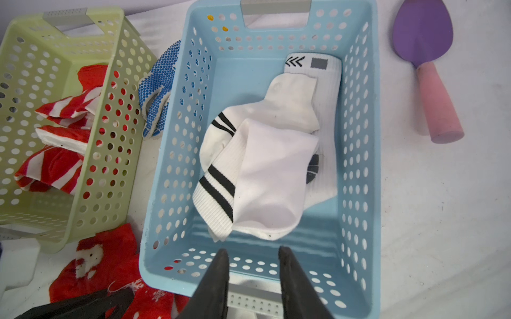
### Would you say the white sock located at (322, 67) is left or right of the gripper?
Pretty sure it's right.

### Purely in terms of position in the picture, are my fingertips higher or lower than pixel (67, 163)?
In the picture, the fingertips appear lower than pixel (67, 163).

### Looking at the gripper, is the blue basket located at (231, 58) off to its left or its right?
Hmm, left.

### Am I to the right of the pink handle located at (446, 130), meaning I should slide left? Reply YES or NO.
NO.

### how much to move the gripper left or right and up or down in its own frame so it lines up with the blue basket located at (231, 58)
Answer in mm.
Go 36 mm left and 90 mm up.

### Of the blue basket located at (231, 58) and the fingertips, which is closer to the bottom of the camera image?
The fingertips are closer to the bottom edge than the blue basket located at (231, 58).

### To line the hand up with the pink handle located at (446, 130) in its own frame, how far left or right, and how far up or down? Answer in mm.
Go 207 mm right and 25 mm up.

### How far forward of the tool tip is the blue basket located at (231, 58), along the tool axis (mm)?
258 mm ahead.

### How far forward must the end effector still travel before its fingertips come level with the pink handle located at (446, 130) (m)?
Roughly 0.12 m ahead of the tips.

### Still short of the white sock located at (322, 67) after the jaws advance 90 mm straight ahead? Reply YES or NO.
YES.

